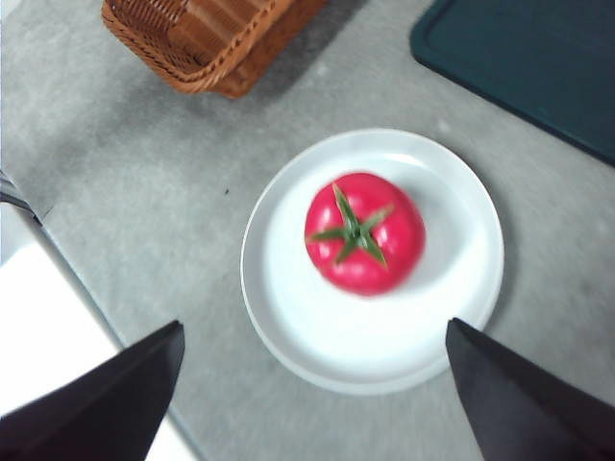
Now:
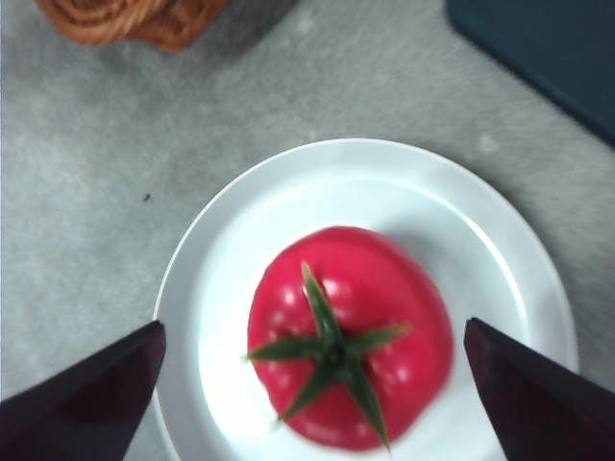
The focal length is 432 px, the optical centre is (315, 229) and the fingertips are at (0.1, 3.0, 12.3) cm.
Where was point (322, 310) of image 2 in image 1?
[347, 212]
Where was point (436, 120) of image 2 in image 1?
[411, 117]
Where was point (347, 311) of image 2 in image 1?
[361, 210]
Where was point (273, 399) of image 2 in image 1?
[321, 267]
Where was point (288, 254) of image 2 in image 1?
[326, 188]
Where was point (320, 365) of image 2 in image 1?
[347, 240]
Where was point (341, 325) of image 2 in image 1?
[358, 218]
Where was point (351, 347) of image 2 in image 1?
[364, 228]
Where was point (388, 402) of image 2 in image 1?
[387, 256]
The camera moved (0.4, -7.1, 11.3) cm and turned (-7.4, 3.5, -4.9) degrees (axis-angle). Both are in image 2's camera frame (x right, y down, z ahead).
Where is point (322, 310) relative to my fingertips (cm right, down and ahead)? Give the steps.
Match in image 1: (347, 212)
Lens distortion: small
With the camera's turn undone = (347, 212) rotated by (7.4, -3.5, 4.9) degrees = (325, 157)
Parallax in y = 157 - 310 = -153 px
Pixels from centre = 157 - 229 = -72 px
Depth = (focal length * move down - pixels from centre * move ahead) / parallax = (432 * (-7.1) - (-72) * 11.3) / (-153) = (-3067.2 - (-813.6)) / (-153) = -2253.6 / (-153) = 14.7 cm
Right of the camera = (x - centre x) * depth / focal length = (322 - 315) * 14.7 / 432 = 0.2 cm
Down from the camera = (y - centre y) * depth / focal length = (310 - 229) * 14.7 / 432 = 2.8 cm
Offset = (right, down, depth) - fingertips = (0.2, 2.8, 14.7) - (0.1, 3.0, 12.3) = (0.1, -0.2, 2.4) cm
Is that point where the fingertips would close? no
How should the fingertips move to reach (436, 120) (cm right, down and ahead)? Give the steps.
Match in image 1: (411, 117)
Lens distortion: small
With the camera's turn undone = (411, 117) rotated by (7.4, -3.5, 4.9) degrees = (399, 65)
Parallax in y = 65 - 120 = -55 px
Pixels from centre = 65 - 229 = -164 px
Depth = (focal length * move down - pixels from centre * move ahead) / parallax = (432 * (-7.1) - (-164) * 11.3) / (-55) = (-3067.2 - (-1853.2)) / (-55) = -1214 / (-55) = 22.1 cm
Right of the camera = (x - centre x) * depth / focal length = (436 - 315) * 22.1 / 432 = 6.2 cm
Down from the camera = (y - centre y) * depth / focal length = (120 - 229) * 22.1 / 432 = -5.6 cm
Offset = (right, down, depth) - fingertips = (6.2, -5.6, 22.1) - (0.1, 3.0, 12.3) = (6.1, -8.6, 9.8) cm
Is that point where the fingertips would close? no
